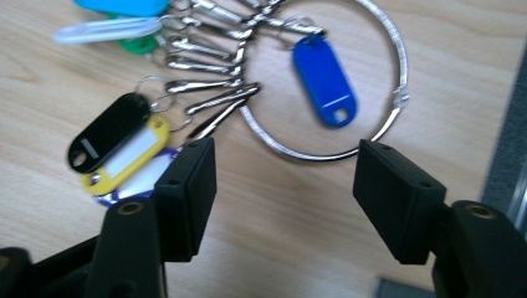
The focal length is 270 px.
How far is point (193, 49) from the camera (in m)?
0.134
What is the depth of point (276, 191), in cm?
13.3
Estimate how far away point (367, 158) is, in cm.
9.7
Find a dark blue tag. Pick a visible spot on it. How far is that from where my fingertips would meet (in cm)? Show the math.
Where the fingertips would meet: pixel (284, 169), depth ≈ 11.2 cm
Dark blue tag: pixel (322, 77), depth ≈ 13.3 cm
Forward = object depth - fingertip depth = 13.3 - 11.2 = 2.1 cm
Right of the fingertips ≈ 2.1 cm
Down from the fingertips ≈ -4.4 cm
Total distance = √(forward² + right² + down²) = √(2.1² + 2.1² + (-4.4)²) = 5.3 cm
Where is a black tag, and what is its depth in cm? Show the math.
Position in the image: (107, 133)
Edge pixels: (71, 167), (144, 99)
Span in the image = √((144 - 71)² + (167 - 99)²) = 100 px
Actual span ≈ 4.6 cm
Distance = focal length × actual span / span in the image = 270 × 4.6 / 100 = 12.4 cm
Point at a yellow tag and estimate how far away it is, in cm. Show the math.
Position in the image: (147, 143)
Edge pixels: (87, 191), (167, 123)
Span in the image = √((167 - 87)² + (191 - 123)²) = 105 px
Actual span ≈ 4.8 cm
Distance = focal length × actual span / span in the image = 270 × 4.8 / 105 = 12.3 cm
